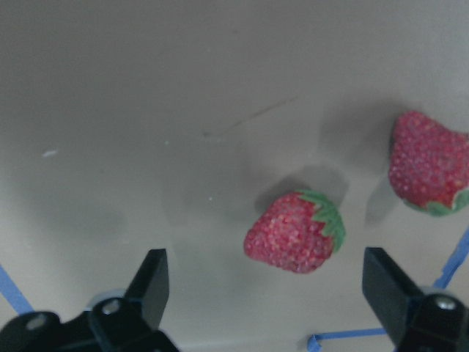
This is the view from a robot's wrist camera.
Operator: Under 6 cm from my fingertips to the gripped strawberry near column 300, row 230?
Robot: Yes
